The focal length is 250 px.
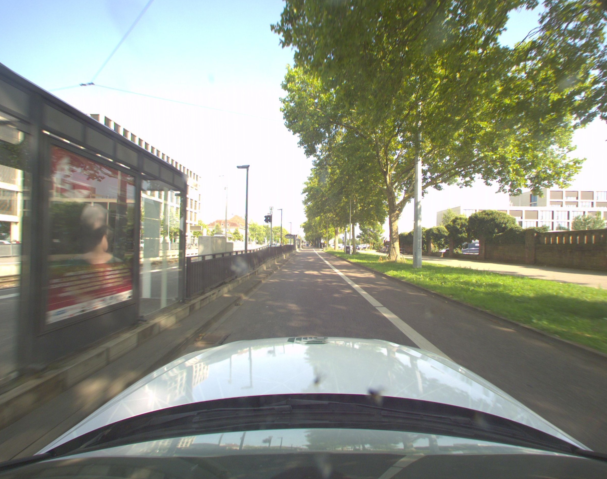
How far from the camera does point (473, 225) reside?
23210mm

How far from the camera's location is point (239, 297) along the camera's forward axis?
6.86 m

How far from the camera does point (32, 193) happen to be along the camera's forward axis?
31.9 m

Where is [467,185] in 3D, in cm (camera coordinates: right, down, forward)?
(1373, -442, 2075)

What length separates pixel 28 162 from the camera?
3807 mm

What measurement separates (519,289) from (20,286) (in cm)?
1625

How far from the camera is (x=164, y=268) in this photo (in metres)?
4.32

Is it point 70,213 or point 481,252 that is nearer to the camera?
point 481,252

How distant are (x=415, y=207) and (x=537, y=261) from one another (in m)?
9.80

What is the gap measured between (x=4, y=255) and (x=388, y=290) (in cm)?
2114

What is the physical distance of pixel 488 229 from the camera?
21.4 metres

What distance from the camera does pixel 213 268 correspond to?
21.5ft

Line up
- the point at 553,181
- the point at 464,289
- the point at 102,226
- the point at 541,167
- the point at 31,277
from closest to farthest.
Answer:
the point at 464,289
the point at 31,277
the point at 541,167
the point at 553,181
the point at 102,226

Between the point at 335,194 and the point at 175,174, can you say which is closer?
the point at 175,174

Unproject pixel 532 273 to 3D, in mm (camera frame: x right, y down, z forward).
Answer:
(11324, 1661, 12176)

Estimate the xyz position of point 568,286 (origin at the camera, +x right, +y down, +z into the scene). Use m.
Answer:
(8.69, 1.53, 8.05)

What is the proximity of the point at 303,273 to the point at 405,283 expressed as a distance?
5.56 m

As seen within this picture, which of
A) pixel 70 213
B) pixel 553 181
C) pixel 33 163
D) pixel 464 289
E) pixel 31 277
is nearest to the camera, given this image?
pixel 33 163

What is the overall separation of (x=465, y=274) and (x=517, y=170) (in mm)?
10196

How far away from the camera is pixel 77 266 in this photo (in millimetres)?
14343

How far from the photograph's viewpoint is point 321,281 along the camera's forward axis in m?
10.1

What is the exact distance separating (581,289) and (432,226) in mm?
25327

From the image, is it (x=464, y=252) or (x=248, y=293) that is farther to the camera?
(x=464, y=252)
